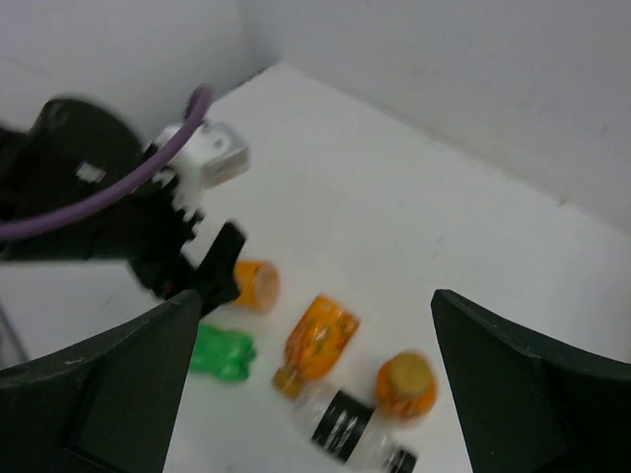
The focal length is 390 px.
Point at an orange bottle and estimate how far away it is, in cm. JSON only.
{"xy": [327, 325], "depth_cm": 43.3}
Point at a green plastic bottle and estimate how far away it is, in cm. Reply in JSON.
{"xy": [224, 354], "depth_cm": 44.8}
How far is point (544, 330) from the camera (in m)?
0.471
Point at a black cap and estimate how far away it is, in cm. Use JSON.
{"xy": [408, 457], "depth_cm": 38.1}
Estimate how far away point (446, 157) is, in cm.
65.5
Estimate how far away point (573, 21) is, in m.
0.434
